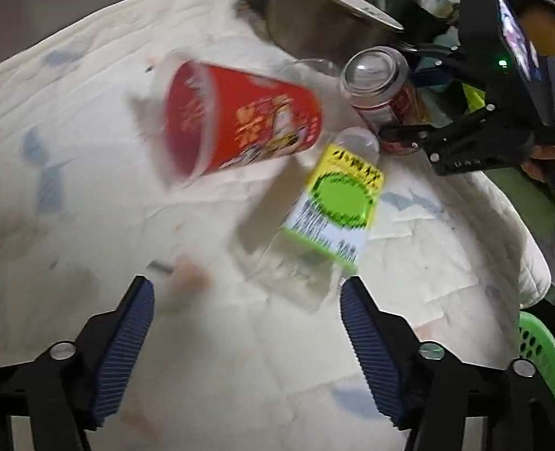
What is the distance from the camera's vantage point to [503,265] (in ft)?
1.054

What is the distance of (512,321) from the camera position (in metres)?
0.283

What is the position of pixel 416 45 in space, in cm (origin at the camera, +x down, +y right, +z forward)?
(-24.6, 20.2, 40.6)

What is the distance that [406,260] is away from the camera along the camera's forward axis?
0.273 meters

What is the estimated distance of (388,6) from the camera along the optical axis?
1.636 ft

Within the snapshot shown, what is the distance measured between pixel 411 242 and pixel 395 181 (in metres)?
0.070

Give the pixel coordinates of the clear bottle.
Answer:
[316,224]

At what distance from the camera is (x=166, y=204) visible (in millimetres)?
222

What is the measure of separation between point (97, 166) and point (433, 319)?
0.280 m

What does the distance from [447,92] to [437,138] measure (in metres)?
0.405

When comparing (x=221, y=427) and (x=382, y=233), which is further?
(x=382, y=233)

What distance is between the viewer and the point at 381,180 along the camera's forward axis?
248 mm

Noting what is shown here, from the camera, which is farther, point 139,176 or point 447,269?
point 447,269

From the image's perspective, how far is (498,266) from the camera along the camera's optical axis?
317 millimetres

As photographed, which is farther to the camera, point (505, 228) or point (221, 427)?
point (505, 228)

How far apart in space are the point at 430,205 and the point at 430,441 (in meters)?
0.304

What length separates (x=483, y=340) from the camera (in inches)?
10.05

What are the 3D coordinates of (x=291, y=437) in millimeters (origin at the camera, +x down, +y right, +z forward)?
(121, 10, 169)
